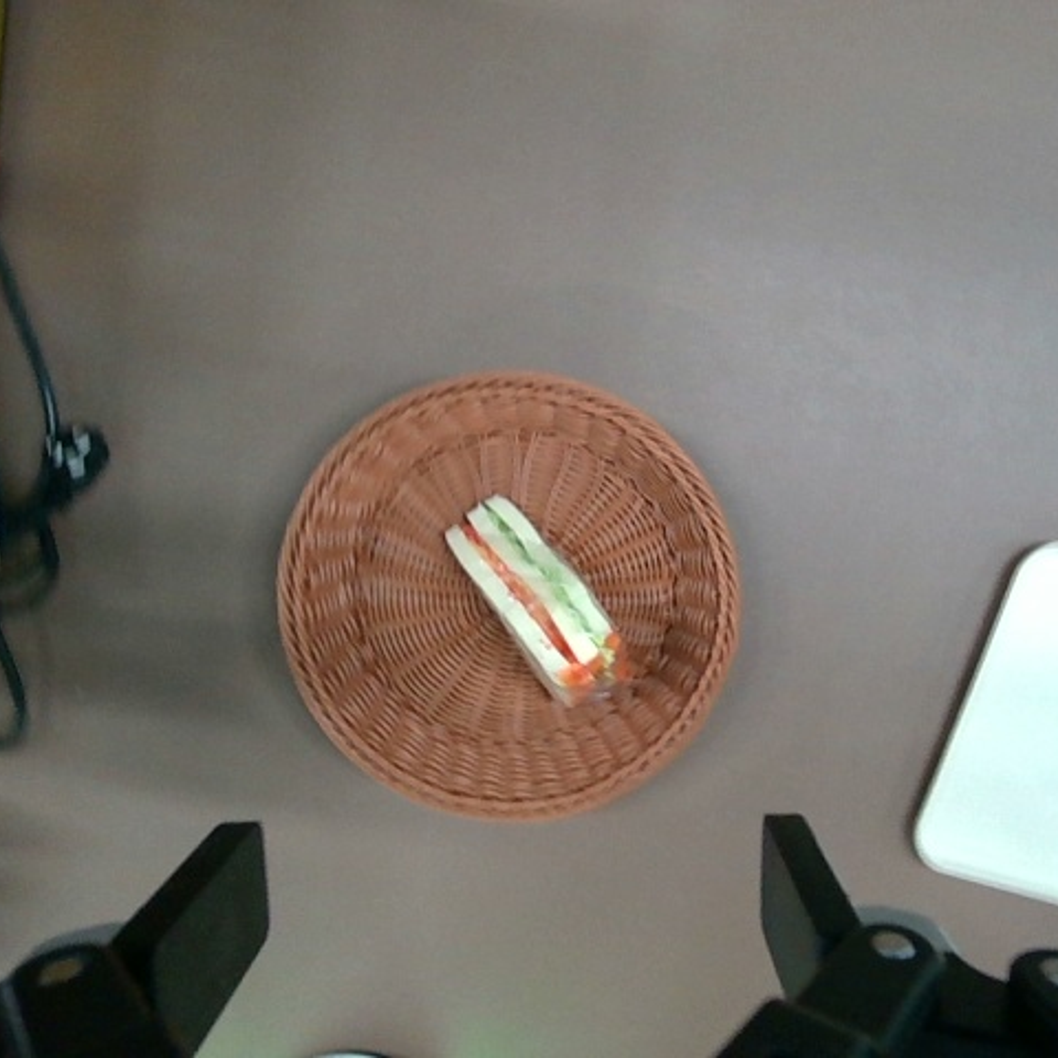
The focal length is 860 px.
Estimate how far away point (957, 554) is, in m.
0.623
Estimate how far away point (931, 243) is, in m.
0.585
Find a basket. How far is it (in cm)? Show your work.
Pixel: (360, 640)
Opposite edges: (278, 596), (739, 596)
Size in pixels = 739 - 278 = 461 px
Real size ~ 29.2 cm
Depth = focal length * real size / size in pixels = 860 * 29.2 / 461 = 54.5 cm
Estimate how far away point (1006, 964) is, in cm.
68.3
